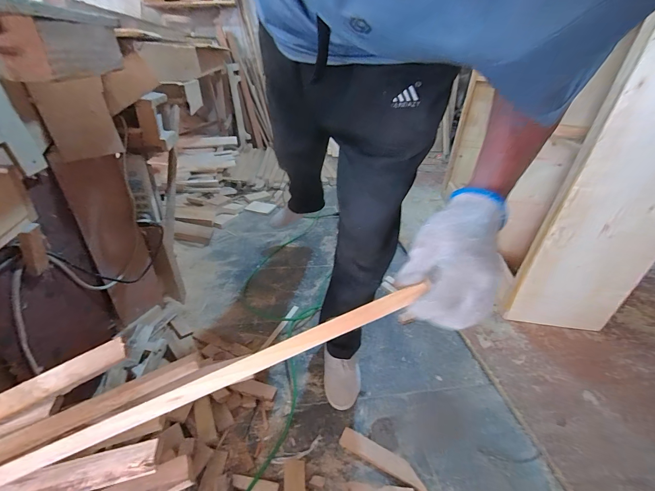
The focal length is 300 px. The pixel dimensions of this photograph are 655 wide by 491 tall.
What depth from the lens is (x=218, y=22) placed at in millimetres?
2274

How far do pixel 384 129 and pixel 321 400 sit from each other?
0.668m

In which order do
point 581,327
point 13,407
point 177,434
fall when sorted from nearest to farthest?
1. point 13,407
2. point 177,434
3. point 581,327

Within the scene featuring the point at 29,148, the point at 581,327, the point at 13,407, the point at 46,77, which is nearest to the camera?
the point at 46,77

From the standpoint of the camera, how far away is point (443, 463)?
67.5 centimetres

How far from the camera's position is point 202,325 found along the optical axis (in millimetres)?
979

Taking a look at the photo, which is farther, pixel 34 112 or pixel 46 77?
pixel 34 112

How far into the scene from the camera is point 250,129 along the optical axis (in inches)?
100.27

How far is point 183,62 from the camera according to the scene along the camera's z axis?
127.3 centimetres

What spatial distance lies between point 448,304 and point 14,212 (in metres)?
0.496

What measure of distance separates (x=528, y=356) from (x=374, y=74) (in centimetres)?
90.2

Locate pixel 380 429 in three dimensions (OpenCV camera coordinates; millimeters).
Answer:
(128, 447, 726)

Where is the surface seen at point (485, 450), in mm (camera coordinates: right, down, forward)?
(368, 477, 697)

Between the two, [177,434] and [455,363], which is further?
[455,363]

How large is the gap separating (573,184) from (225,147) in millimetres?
2224

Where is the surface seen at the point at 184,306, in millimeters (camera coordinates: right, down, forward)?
(-489, 209, 1021)

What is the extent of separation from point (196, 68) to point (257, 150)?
107.8 centimetres

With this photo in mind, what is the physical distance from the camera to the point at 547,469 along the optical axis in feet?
2.173

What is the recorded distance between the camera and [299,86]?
52.8 cm

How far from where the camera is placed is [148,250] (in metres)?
0.891

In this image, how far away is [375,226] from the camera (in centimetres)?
55.4

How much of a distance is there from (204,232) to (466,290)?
1247mm
